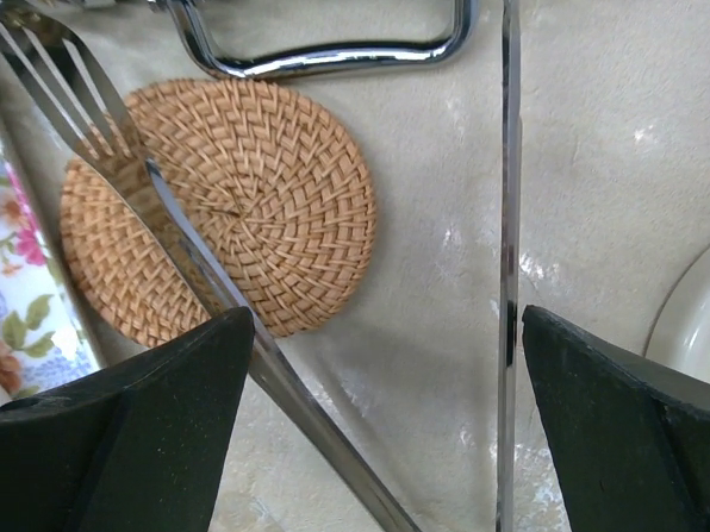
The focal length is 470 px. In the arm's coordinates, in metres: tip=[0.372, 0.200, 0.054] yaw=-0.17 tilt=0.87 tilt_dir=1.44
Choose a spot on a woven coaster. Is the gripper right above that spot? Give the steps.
Woven coaster: pixel (263, 170)
Spot straight below the gripper: (391, 306)
Gap right in the picture ≈ -0.045 m
Gap up in the picture ≈ 0.051 m
Picture right, in the arm's axes = (cos(yaw), sin(yaw)) = (cos(-0.17), sin(-0.17)) = (0.986, -0.169)
Picture up, in the arm's axes = (-sin(yaw), cos(yaw)) = (0.169, 0.986)
Move = gap right * picture right + gap up * picture up = -0.045 * (0.986, -0.169) + 0.051 * (0.169, 0.986) = (-0.036, 0.058) m
New position = tip + move = (0.372, 0.200) + (-0.036, 0.058) = (0.336, 0.258) m
Length of the move = sqrt((-0.036)^2 + 0.058^2) = 0.068 m
Lined up (within 0.02 m)? 0.068 >= 0.02, so no
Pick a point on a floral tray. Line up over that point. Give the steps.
Floral tray: pixel (45, 349)
Spot straight below the gripper: (391, 306)
Gap right in the picture ≈ -0.139 m
Gap up in the picture ≈ -0.018 m
Picture right, in the arm's axes = (cos(yaw), sin(yaw)) = (cos(-0.17), sin(-0.17)) = (0.986, -0.169)
Picture up, in the arm's axes = (-sin(yaw), cos(yaw)) = (0.169, 0.986)
Move = gap right * picture right + gap up * picture up = -0.139 * (0.986, -0.169) + (-0.018) * (0.169, 0.986) = (-0.140, 0.006) m
New position = tip + move = (0.372, 0.200) + (-0.140, 0.006) = (0.232, 0.206) m
Length of the move = sqrt((-0.140)^2 + 0.006^2) = 0.140 m
Lined up before moving (within 0.02 m)? 0.140 >= 0.02, so no
